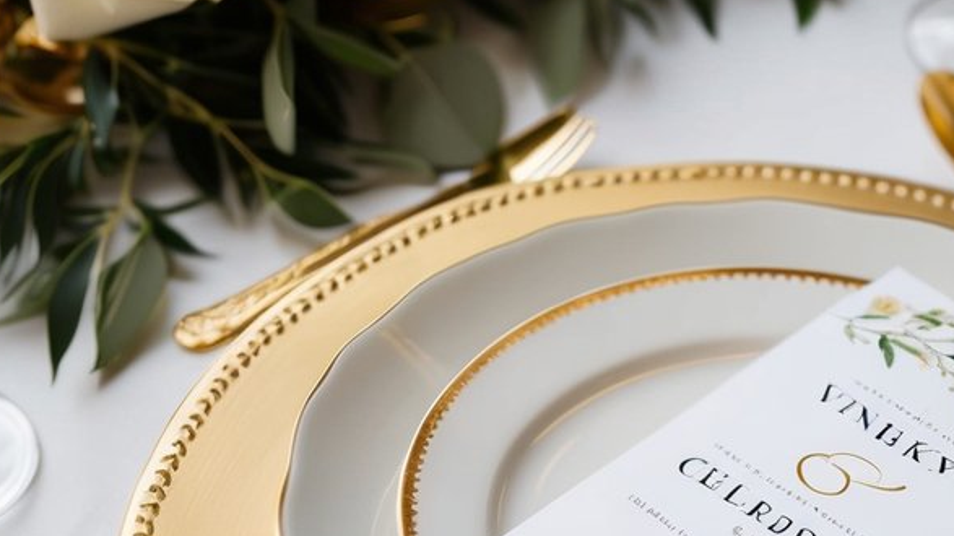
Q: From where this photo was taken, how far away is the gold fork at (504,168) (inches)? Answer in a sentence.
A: Seen from the camera, the gold fork at (504,168) lies at a depth of 36.0 inches.
